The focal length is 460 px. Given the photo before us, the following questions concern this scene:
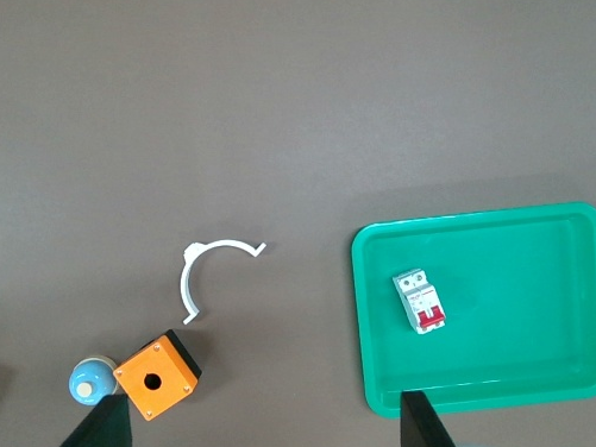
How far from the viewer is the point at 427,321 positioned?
0.574 metres

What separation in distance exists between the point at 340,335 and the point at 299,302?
0.074 meters

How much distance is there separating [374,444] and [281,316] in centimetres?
22.5

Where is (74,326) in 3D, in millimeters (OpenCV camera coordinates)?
(-310, 143, 630)

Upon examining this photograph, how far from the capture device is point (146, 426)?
2.093 ft

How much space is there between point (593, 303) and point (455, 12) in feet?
1.416

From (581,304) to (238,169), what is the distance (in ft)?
1.656

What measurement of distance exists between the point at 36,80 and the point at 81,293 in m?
0.293

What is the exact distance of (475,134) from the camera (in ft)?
2.032

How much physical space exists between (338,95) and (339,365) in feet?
1.207

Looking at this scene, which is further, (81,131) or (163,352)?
(81,131)

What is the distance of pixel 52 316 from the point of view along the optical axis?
630 millimetres

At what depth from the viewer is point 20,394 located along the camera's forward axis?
2.083 ft

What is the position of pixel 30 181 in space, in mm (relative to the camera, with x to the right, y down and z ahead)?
(-363, -57, 620)

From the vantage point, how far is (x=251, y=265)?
2.057ft

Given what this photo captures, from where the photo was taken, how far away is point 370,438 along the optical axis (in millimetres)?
640

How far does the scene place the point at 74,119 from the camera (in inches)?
24.27

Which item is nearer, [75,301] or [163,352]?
[163,352]

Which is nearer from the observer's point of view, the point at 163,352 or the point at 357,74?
the point at 163,352

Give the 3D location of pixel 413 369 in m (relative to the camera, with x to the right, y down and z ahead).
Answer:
(0.160, 0.202, 0.633)

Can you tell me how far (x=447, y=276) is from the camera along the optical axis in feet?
2.058
